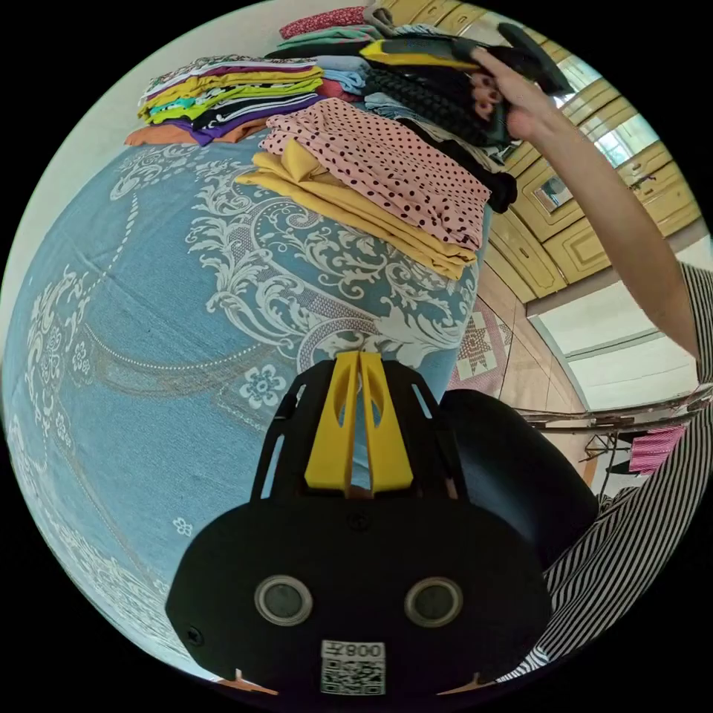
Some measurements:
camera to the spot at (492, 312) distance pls 135.0 centimetres
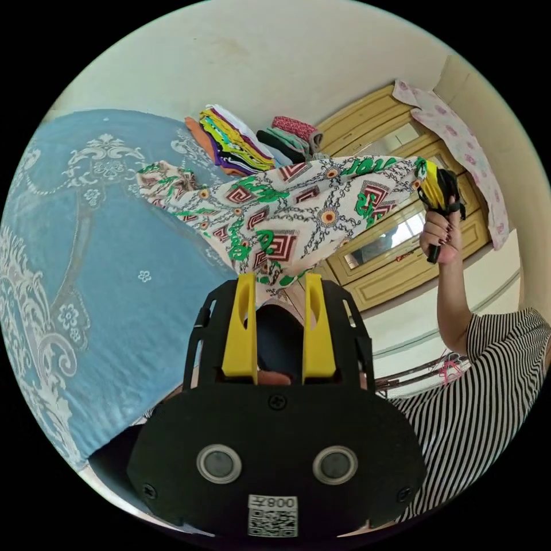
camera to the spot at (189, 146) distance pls 51.0 centimetres
